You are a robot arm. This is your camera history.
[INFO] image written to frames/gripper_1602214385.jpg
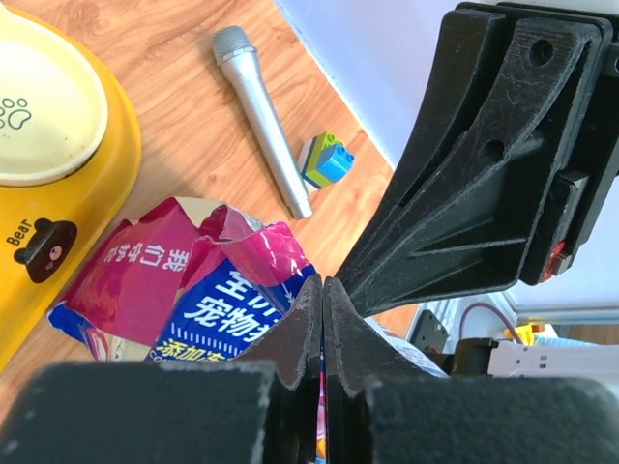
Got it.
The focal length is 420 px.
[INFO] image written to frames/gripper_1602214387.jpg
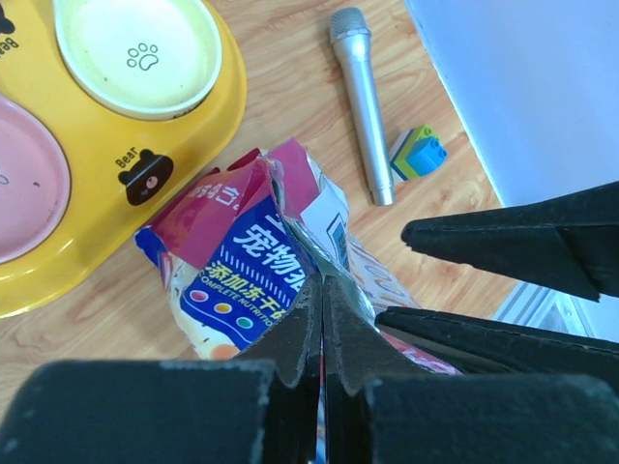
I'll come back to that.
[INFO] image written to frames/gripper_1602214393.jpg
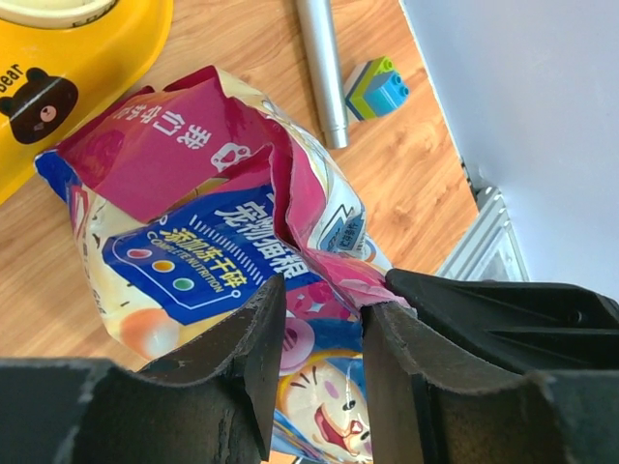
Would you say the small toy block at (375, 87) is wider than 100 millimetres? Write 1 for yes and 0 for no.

0

